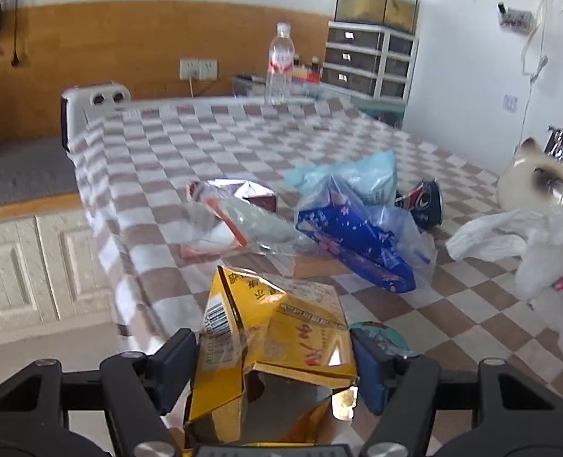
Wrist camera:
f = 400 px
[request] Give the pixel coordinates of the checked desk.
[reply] (218, 139)
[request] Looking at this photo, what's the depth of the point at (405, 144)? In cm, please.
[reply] Close to 80.0 cm.
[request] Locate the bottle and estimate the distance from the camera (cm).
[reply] (281, 63), 87.6 cm
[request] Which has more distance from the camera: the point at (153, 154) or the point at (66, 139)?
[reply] It's the point at (66, 139).
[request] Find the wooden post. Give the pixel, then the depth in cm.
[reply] I can't see the wooden post here.
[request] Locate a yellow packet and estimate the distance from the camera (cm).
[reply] (271, 335), 12.8 cm
